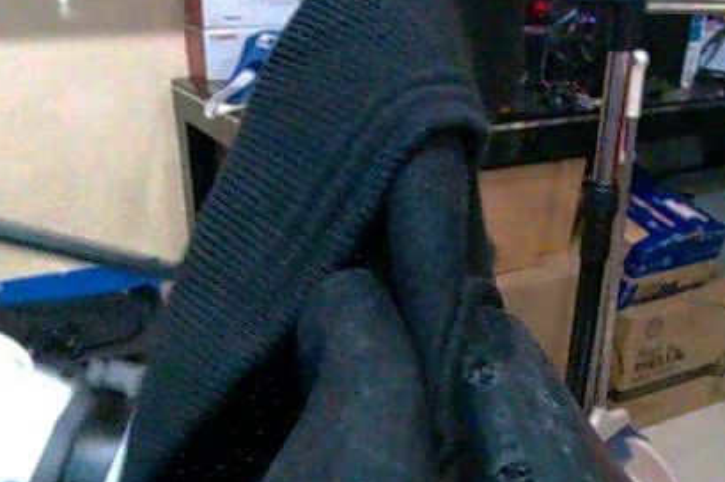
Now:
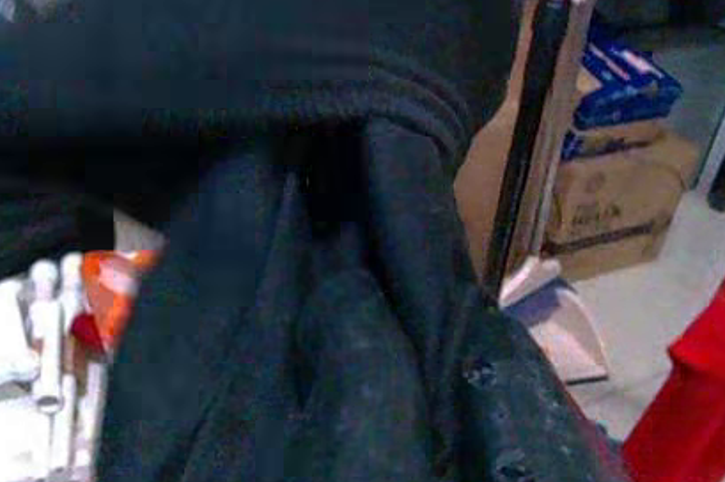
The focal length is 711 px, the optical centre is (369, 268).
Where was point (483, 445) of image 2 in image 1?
on the gripper
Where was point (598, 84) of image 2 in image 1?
[645, 233]
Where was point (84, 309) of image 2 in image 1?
out of view
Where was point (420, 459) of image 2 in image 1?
on the gripper
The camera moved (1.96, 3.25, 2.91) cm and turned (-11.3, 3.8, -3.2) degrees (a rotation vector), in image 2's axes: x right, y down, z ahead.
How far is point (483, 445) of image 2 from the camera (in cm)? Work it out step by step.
Same point in image 1: it moves with the camera, so can't triangulate
Depth: about 6.4 cm
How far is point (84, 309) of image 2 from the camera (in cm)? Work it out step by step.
Same point in image 1: out of view, so can't triangulate
Depth: about 118.8 cm
